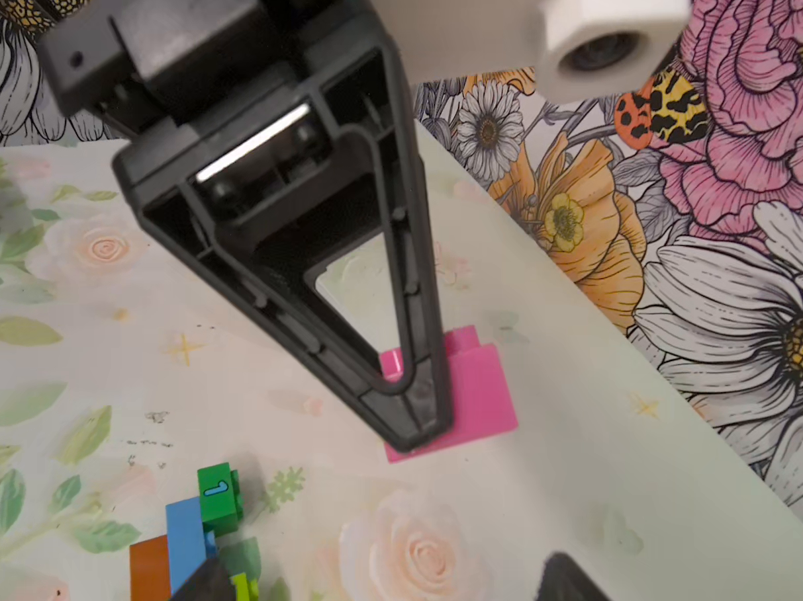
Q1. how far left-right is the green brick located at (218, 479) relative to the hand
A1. left by 106 mm

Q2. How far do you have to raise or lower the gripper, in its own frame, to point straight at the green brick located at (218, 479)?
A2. down by 121 mm

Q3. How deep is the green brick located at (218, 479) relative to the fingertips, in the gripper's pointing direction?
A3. 143 mm

